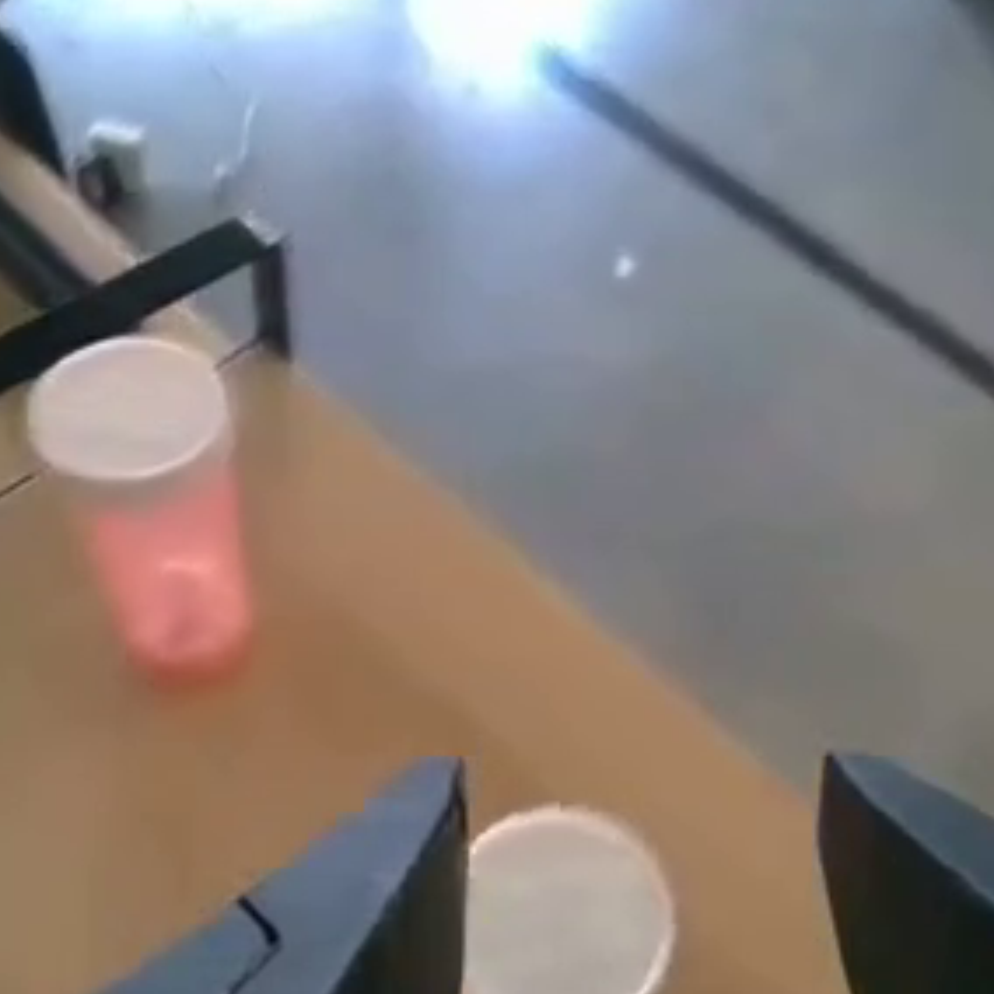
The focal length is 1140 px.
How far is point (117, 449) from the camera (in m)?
0.152
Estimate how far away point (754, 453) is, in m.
1.571
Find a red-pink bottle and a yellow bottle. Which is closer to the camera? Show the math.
Red-pink bottle: at (155, 498), depth: about 15.6 cm
Yellow bottle: at (551, 936), depth: about 12.5 cm
Comparison: 12.5 < 15.6
Closer: yellow bottle
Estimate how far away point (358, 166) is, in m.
1.786
